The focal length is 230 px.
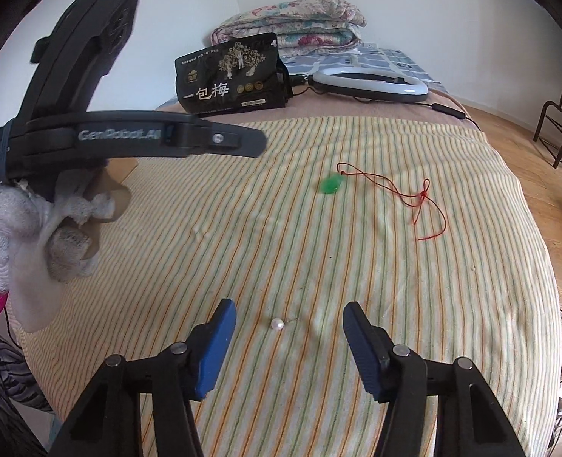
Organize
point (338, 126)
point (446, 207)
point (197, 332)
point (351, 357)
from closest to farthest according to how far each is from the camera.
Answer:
1. point (197, 332)
2. point (351, 357)
3. point (446, 207)
4. point (338, 126)

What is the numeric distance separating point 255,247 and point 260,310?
55 mm

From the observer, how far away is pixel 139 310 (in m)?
0.171

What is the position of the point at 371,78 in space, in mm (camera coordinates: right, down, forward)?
(222, -381, 465)

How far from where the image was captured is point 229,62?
0.353m

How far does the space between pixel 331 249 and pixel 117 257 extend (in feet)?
0.767

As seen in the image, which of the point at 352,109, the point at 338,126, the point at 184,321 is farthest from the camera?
the point at 352,109

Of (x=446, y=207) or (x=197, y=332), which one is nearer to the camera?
(x=197, y=332)

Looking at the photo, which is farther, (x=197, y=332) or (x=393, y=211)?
(x=393, y=211)

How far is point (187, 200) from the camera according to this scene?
0.251 m

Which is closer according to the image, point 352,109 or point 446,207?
point 446,207

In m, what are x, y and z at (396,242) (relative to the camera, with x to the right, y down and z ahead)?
(0.091, 0.010, 0.169)

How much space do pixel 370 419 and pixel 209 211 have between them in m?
0.226

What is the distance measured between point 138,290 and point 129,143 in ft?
0.541

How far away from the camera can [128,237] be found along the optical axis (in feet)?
0.771

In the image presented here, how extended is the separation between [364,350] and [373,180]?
0.179 m

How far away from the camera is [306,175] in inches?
9.37

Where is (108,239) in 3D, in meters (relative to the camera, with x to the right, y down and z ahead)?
(-0.226, 0.011, 0.244)

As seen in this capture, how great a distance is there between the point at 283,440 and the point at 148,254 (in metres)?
0.205

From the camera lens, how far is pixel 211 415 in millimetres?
110

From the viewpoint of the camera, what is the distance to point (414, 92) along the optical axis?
0.326 meters

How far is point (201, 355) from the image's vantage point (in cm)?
6.8

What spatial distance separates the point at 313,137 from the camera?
0.287 m
